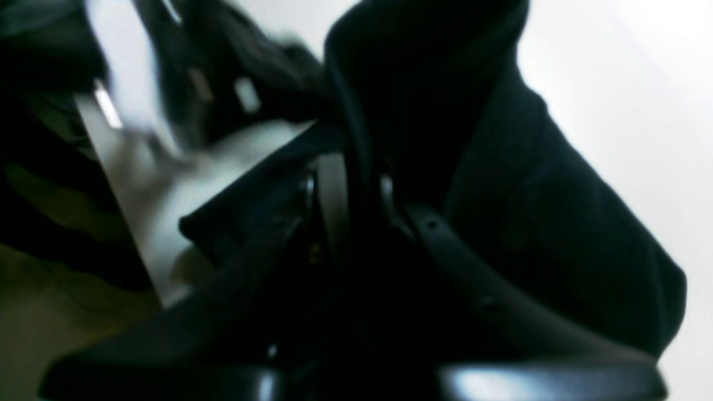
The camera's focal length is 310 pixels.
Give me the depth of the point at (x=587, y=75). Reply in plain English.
Around 9.0 inches.

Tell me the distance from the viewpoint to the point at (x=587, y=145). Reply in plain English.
Its depth is about 8.2 inches.

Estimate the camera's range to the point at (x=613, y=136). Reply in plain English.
That's 8.2 inches.

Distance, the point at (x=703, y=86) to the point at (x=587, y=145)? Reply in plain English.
4.2 inches

